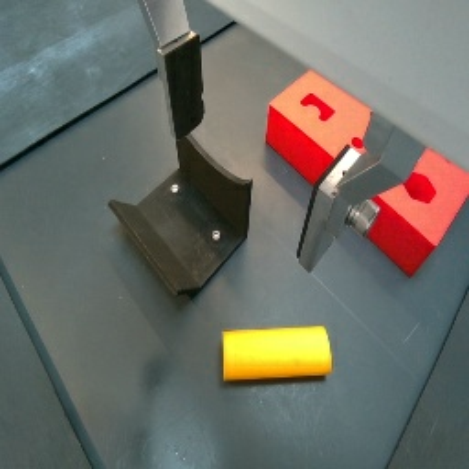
> Camera's view: is leftward or rightward the way to push the dark fixture so it ends up touching the yellow peg?
Rightward
> If crop_x is updated from the dark fixture's center x to the yellow peg's center x, does the crop move toward the right or left?
Right
> If the robot must leave behind whichever item appears nearer the top of the photo, which of the dark fixture or the yellow peg does it take?
The yellow peg
> Would the red board at (321, 125) mostly fit inside a crop of the image's right half?
Yes
